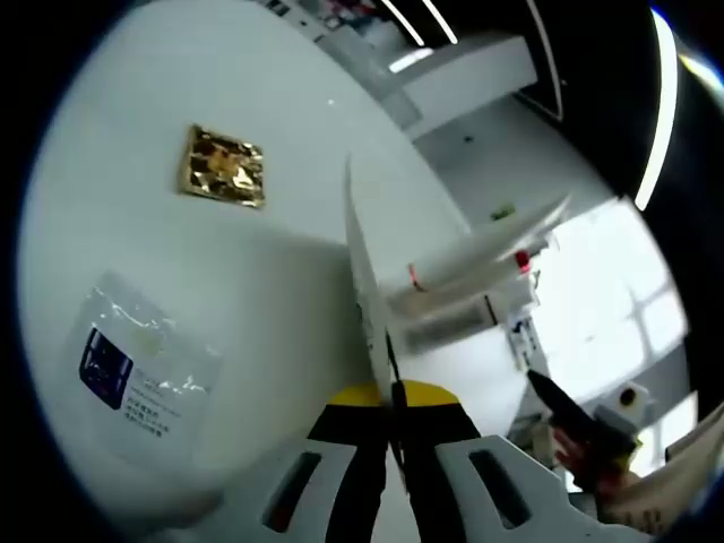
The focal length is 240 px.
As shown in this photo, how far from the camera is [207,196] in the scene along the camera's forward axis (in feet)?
0.330

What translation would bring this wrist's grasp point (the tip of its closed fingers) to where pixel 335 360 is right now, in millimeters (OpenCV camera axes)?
(-27, -2, 10)

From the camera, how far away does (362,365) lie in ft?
0.496

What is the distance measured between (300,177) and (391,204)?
18.6 centimetres

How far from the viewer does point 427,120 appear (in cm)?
232.5

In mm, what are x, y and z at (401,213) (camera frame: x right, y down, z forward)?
(24, -101, 363)

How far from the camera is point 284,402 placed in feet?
0.317

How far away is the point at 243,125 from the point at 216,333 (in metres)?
0.165

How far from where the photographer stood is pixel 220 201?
107mm

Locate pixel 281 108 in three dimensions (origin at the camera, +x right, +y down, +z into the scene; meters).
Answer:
(-0.115, -0.188, 0.197)

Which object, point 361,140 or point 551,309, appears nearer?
point 361,140

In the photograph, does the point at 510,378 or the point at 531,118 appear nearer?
the point at 510,378

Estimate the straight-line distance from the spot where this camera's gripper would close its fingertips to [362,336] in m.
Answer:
0.044

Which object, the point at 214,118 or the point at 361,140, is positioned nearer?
the point at 214,118

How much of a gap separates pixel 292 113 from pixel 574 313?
242.6 cm

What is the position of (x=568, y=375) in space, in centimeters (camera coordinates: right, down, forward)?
(167.7, 88.4, 159.7)

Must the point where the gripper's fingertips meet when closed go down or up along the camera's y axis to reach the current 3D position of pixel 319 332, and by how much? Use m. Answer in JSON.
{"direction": "up", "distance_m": 0.019}

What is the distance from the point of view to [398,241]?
305mm

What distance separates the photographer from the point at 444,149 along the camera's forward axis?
2.797 metres

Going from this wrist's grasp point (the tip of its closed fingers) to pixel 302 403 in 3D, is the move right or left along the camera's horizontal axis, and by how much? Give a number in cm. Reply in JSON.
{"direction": "left", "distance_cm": 3.9}

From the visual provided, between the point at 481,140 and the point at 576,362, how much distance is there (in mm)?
2747

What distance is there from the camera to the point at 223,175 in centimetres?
11.3

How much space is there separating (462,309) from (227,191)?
191 mm

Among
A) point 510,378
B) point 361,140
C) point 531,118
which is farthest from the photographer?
point 531,118

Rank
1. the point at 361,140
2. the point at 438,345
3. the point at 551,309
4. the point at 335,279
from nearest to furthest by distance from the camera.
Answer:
the point at 335,279 → the point at 438,345 → the point at 361,140 → the point at 551,309

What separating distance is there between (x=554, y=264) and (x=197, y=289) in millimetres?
2497

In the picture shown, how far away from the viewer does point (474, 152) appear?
8.365 ft
